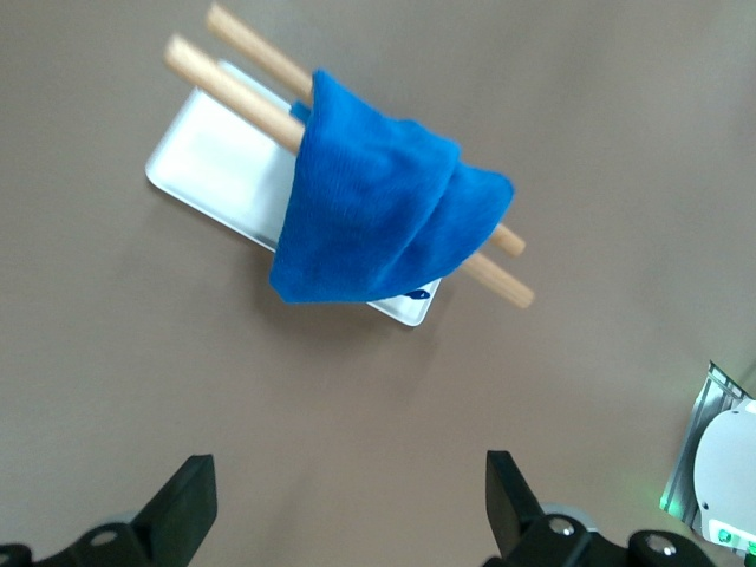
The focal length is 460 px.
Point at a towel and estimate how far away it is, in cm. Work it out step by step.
Pixel: (386, 213)
Edges: (293, 183), (494, 227)
Apparent size = √((494 - 293)² + (227 - 183)²) = 206 px
Actual size ≈ 11.4 cm
Depth = focal length × actual size / apparent size = 460 × 11.4 / 206 = 25.5 cm
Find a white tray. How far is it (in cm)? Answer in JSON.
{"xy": [214, 160], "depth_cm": 32.9}
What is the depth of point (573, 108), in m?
0.483
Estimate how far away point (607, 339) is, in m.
0.499
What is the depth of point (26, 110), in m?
0.285
